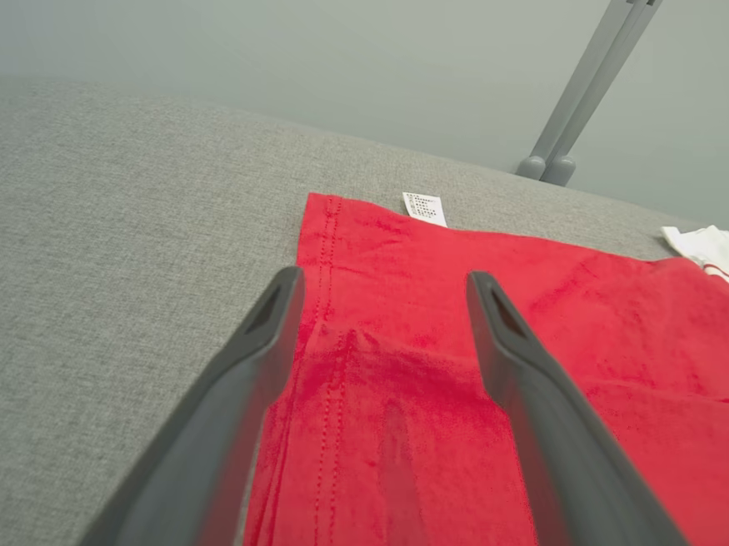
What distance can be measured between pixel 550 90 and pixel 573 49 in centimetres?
5.4

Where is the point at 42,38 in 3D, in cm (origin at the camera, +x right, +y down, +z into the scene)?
(-41.7, -30.4, 50.7)

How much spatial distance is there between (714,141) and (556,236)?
54.1cm

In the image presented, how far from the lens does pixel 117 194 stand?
207 mm

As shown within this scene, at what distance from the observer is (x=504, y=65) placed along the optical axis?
50.9cm

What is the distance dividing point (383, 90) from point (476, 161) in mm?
178

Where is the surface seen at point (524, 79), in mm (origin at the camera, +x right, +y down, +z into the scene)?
(212, -257, 520)

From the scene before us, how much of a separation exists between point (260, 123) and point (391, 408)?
0.221 meters

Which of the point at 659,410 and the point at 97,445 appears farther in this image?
the point at 659,410

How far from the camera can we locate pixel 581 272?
0.220 m

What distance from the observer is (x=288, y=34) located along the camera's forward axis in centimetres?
49.5

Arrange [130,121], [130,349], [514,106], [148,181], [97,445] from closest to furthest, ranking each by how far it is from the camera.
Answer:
[97,445]
[130,349]
[148,181]
[130,121]
[514,106]

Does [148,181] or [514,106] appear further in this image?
[514,106]

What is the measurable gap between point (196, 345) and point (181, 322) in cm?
1.3

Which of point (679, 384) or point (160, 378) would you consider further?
point (679, 384)

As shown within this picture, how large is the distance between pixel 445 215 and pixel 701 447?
16.3 centimetres

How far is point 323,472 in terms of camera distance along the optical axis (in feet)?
0.427

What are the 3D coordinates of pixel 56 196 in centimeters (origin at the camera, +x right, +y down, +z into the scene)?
(-15.3, -3.8, 20.0)

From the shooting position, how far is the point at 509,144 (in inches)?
23.04

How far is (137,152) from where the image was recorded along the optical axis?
23.5 centimetres

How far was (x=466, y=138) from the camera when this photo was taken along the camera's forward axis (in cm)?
58.3

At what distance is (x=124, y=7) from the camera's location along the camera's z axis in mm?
481

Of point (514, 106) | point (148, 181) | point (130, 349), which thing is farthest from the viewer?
point (514, 106)
